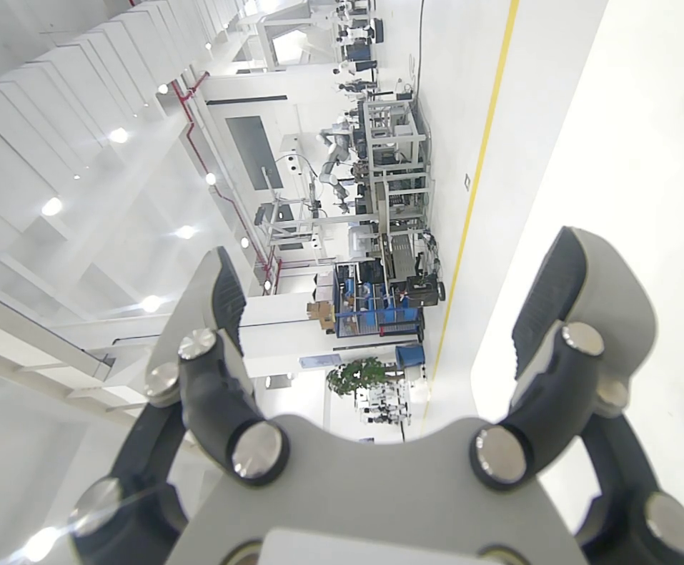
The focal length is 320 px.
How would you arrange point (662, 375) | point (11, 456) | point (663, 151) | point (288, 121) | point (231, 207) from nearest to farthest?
point (663, 151)
point (662, 375)
point (11, 456)
point (288, 121)
point (231, 207)

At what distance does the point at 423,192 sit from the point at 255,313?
13.182 ft

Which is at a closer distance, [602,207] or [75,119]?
[602,207]

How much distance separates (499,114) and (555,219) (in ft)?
6.273

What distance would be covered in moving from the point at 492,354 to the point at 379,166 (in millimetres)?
3715

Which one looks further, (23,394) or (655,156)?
(23,394)

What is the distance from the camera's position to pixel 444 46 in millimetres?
2605

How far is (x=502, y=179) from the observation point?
74.75 inches

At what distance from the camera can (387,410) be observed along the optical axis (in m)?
7.220

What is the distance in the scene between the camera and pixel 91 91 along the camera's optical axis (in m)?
3.866

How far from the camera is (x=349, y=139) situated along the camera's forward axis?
3893 mm

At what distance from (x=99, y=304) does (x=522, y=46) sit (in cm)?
620.6

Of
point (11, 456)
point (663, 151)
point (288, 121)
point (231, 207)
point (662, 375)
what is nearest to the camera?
point (663, 151)

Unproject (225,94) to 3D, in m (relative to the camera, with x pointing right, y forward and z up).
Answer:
(-2.371, 6.251, 3.866)

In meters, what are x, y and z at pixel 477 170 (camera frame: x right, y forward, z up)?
(1.081, 2.308, 0.894)

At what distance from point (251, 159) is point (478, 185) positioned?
19.801 feet

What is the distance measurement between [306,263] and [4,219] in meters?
4.432

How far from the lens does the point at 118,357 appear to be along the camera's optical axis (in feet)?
18.762

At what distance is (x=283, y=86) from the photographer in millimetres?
5990

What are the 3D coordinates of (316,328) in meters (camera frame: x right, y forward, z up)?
(-0.404, 6.151, -0.765)

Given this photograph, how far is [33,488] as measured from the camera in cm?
494.6

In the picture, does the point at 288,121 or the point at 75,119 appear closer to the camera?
the point at 75,119

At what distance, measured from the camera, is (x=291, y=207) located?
523.0cm
